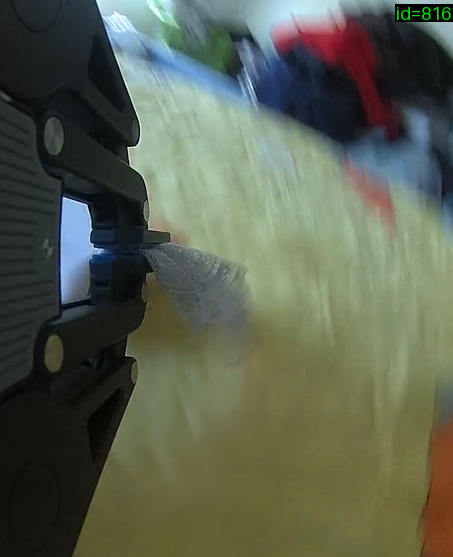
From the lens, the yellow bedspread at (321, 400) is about 201 millimetres away.
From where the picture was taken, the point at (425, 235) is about 526 millimetres away.
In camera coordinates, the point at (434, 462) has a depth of 186 millimetres.
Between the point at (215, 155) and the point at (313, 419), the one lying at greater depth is the point at (215, 155).
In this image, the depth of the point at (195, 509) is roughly 131 millimetres.
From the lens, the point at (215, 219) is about 315 millimetres away.
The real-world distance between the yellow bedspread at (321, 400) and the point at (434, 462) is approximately 89 millimetres.
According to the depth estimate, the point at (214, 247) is 281 millimetres from the camera.
